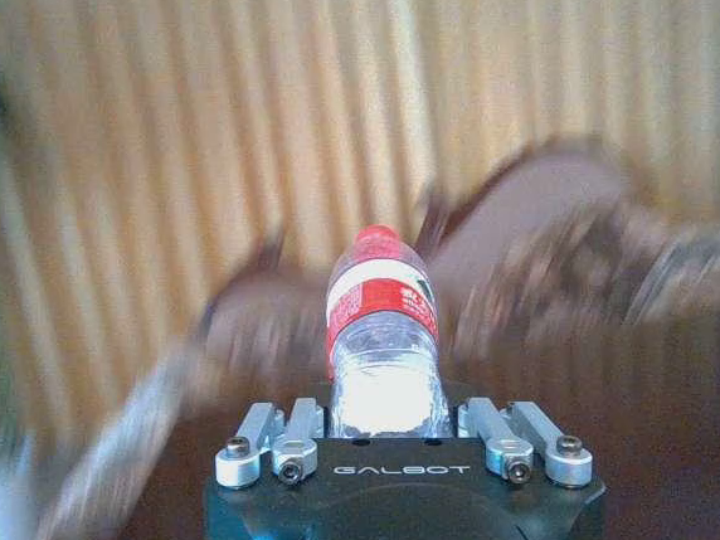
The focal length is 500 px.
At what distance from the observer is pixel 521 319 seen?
1204mm

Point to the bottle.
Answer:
(383, 337)

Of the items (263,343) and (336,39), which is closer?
(263,343)

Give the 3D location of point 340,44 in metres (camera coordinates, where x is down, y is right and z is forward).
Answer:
(-0.759, -0.065, 1.680)

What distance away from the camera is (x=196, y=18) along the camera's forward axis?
67.35 inches

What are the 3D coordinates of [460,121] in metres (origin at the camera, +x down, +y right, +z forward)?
(-0.513, 0.346, 1.721)

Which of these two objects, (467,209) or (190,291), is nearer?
(467,209)

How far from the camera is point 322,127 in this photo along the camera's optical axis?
1753mm

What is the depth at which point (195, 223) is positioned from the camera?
1811 millimetres

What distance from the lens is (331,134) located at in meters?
1.754

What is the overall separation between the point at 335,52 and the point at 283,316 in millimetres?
938

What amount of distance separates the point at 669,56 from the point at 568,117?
388 mm

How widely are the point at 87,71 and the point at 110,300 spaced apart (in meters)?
0.826

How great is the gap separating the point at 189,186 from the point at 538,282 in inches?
48.55

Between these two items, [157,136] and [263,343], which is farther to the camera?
[157,136]

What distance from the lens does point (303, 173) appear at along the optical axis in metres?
1.783

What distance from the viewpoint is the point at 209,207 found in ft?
5.908

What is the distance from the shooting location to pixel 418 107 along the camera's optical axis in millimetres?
1692
